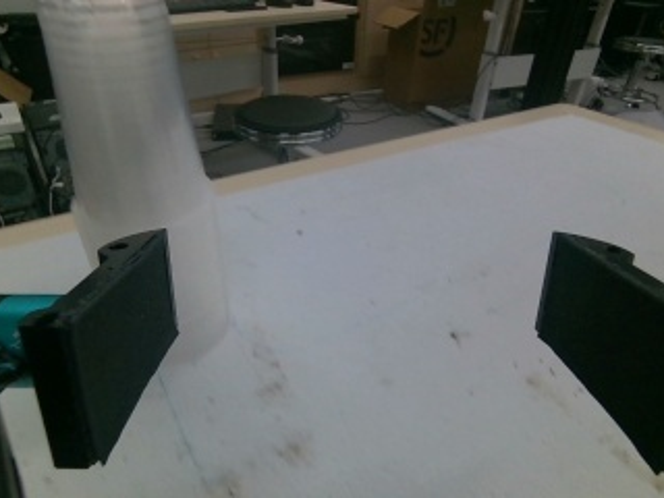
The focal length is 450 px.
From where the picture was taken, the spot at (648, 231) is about 410 mm away.
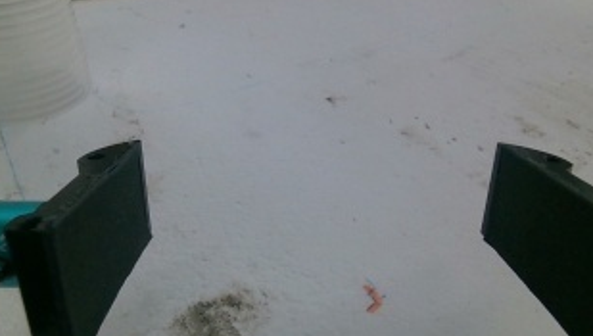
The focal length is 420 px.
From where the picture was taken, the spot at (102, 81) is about 253 mm away.
